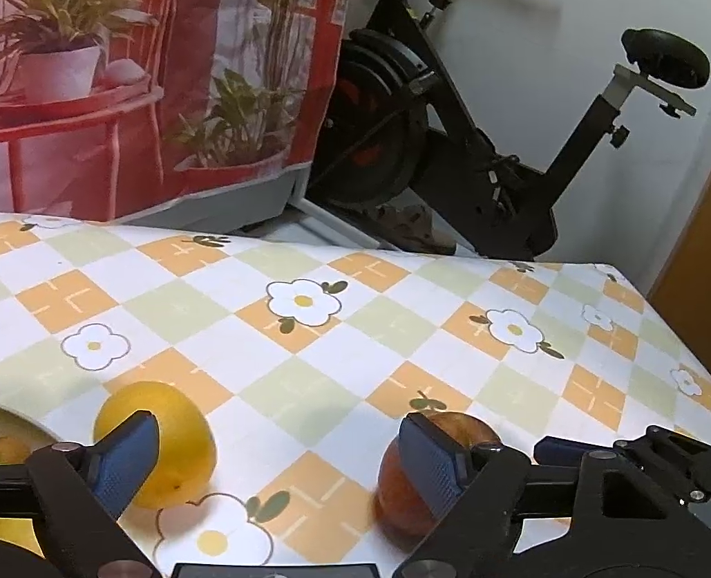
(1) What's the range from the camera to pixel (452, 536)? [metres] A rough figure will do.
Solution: 0.07 metres
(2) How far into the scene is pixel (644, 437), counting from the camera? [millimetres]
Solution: 246 millimetres
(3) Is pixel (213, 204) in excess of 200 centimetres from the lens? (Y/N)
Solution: N
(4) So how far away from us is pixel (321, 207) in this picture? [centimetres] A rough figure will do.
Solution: 141 centimetres
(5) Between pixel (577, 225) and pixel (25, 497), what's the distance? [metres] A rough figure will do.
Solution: 1.49 metres
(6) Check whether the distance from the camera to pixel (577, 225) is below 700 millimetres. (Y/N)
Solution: N
